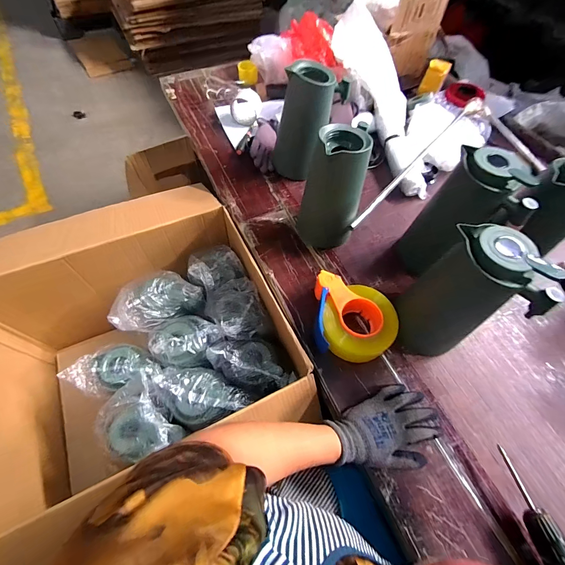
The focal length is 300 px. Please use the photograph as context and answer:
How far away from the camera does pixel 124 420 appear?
545 mm

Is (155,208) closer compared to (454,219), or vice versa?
(454,219)

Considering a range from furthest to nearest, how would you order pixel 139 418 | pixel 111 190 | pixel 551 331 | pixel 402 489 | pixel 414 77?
1. pixel 111 190
2. pixel 414 77
3. pixel 551 331
4. pixel 139 418
5. pixel 402 489

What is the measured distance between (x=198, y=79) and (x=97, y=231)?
0.69m

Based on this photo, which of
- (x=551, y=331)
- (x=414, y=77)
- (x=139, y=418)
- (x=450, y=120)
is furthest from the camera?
(x=414, y=77)

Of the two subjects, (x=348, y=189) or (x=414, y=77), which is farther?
(x=414, y=77)

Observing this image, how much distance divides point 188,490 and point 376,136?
39.60 inches

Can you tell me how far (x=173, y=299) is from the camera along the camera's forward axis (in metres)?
0.68

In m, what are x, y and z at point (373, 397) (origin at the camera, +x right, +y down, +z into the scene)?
(0.154, 0.195, 0.502)

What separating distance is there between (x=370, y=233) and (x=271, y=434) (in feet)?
1.69

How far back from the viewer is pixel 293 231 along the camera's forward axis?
707 millimetres

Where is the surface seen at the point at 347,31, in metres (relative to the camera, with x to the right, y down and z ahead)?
(0.180, -0.694, 0.820)

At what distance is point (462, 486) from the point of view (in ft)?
1.53

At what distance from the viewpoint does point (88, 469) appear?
0.78m

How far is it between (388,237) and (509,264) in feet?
1.17

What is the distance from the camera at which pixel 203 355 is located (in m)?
0.63

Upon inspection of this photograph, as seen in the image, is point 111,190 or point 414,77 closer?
point 414,77

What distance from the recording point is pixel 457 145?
823 mm

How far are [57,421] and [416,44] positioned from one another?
5.204ft

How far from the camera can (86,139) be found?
1865mm

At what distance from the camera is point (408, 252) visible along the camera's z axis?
66.2 centimetres

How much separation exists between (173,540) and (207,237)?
0.66m

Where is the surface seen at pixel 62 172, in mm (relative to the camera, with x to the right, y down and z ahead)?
(-1266, -635, 1704)
